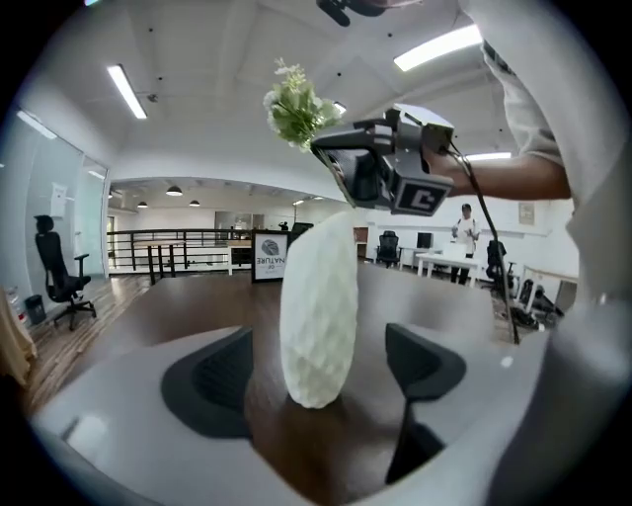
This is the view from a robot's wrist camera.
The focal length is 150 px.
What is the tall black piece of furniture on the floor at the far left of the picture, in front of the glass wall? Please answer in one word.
Chair
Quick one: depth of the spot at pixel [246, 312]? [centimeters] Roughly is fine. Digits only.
32
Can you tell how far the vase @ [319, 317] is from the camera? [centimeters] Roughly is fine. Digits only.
12
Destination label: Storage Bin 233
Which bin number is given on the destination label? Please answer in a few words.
Bin 233
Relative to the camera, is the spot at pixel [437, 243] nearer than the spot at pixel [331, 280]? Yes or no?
No.
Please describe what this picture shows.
In a bright indoor workspace, a textured white vase stands on a brown table between two dark gripper jaws, while an arm with a handheld device and a sprig of greenery appear above it.
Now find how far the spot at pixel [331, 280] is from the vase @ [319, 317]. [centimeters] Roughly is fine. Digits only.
3
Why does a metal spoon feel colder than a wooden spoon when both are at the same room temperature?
Metal conducts heat away from the hand more quickly than wood does.
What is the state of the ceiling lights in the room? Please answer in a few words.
They are switched on.
